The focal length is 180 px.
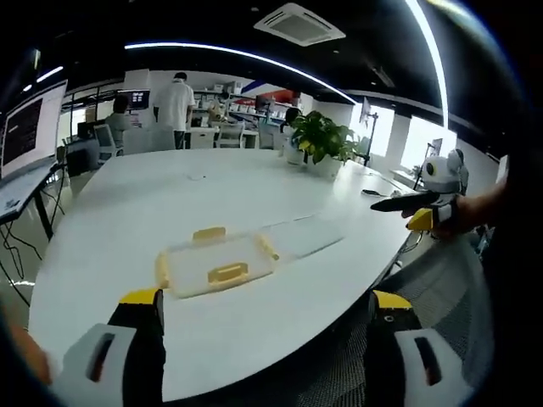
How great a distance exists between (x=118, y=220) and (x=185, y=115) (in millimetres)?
2555

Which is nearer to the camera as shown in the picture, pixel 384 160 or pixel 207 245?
pixel 207 245

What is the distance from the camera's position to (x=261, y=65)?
4240 mm

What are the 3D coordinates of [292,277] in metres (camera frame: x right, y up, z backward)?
(0.038, -0.110, -0.276)

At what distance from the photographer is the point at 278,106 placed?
574.1 centimetres

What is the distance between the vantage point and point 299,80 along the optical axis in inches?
199.11

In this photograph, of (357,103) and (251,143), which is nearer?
(251,143)

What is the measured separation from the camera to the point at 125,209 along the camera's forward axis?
0.354 m

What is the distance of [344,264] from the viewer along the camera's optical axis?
0.319 m

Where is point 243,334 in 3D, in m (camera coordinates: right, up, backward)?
(-0.031, -0.150, -0.177)

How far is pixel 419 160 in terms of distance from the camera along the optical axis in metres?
3.487

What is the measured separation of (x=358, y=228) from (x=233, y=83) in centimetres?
647.0

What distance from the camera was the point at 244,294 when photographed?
233 mm

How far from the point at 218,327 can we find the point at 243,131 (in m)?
3.516

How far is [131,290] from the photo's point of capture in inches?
7.22

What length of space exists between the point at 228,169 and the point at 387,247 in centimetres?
66.4

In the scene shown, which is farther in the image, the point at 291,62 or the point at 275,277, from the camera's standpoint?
the point at 291,62

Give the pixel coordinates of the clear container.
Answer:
(218, 264)
